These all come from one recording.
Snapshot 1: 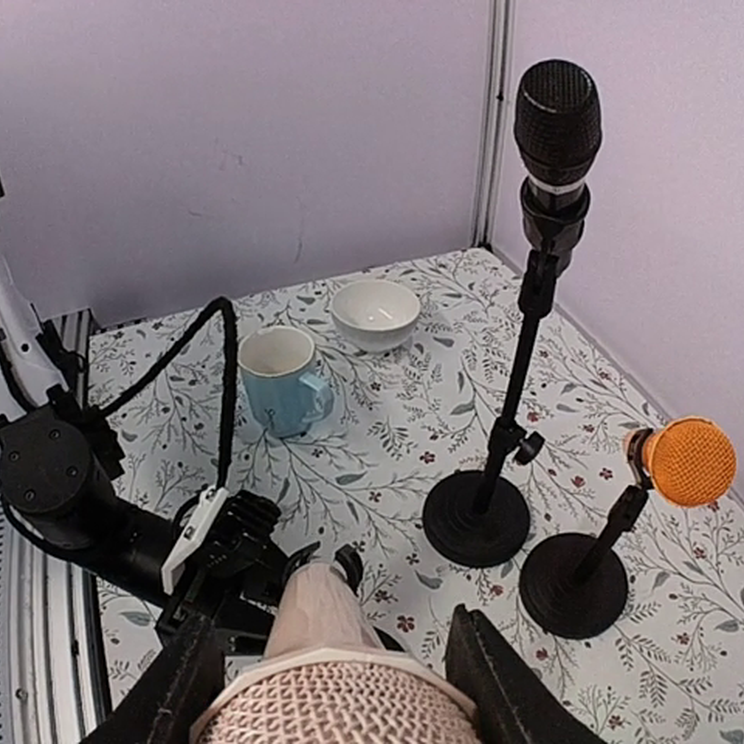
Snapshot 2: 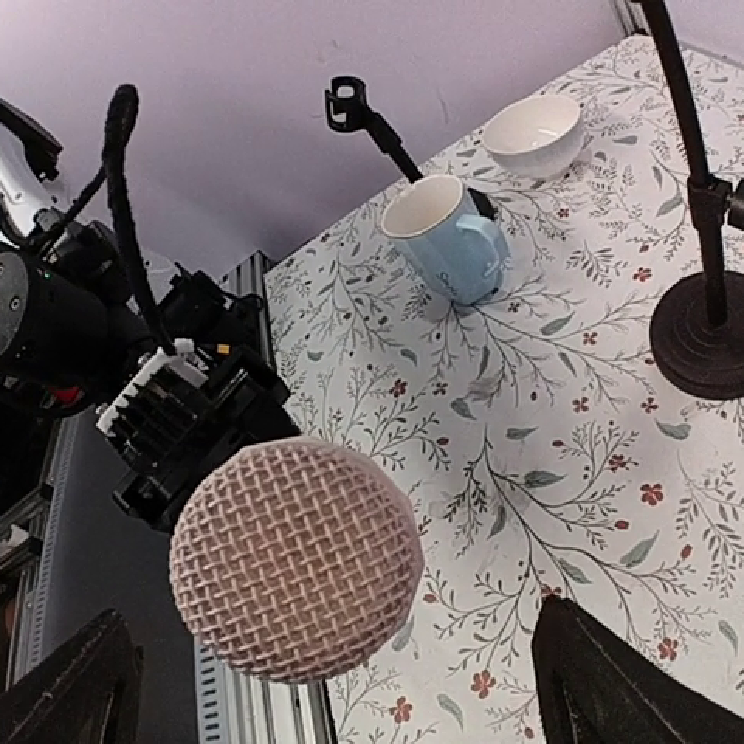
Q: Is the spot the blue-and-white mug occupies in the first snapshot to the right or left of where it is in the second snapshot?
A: Left.
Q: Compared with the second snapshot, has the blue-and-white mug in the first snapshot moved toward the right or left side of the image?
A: Left.
